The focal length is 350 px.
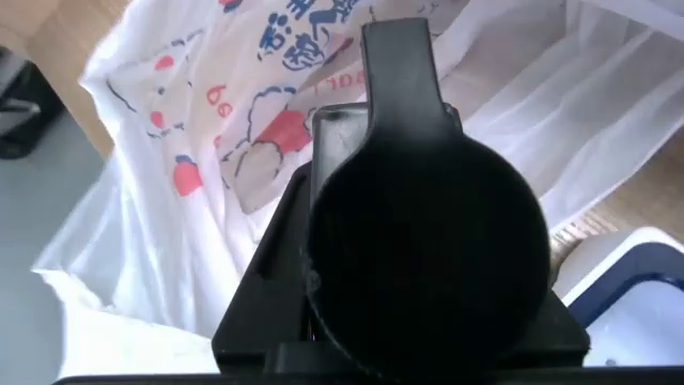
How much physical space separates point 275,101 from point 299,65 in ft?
0.10

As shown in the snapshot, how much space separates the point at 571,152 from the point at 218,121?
0.752ft

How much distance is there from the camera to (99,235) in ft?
0.55

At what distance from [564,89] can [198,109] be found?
0.785 feet

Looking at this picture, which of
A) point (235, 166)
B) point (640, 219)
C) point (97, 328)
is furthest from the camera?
point (235, 166)

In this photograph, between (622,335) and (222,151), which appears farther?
(222,151)

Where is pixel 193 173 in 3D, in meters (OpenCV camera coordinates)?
(-0.094, -0.011, 0.224)

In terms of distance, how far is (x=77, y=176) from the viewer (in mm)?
1310

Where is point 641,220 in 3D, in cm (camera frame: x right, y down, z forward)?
(18.2, 1.8, 21.1)

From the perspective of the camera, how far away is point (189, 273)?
178mm

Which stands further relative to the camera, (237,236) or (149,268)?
(237,236)

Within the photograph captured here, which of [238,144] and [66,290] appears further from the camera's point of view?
[238,144]

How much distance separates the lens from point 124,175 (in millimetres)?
175

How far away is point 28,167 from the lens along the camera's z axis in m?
1.39

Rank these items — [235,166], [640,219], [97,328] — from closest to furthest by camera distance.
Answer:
1. [97,328]
2. [640,219]
3. [235,166]

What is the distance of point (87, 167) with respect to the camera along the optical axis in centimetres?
131.3

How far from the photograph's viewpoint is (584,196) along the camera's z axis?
0.587ft

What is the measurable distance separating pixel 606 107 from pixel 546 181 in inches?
2.20

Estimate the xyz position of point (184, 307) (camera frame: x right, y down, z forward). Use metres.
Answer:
(-0.075, 0.056, 0.167)

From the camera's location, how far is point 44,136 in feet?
4.61

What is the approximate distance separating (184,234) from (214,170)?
0.202 ft

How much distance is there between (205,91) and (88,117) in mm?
228

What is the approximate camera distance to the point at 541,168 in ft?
0.72
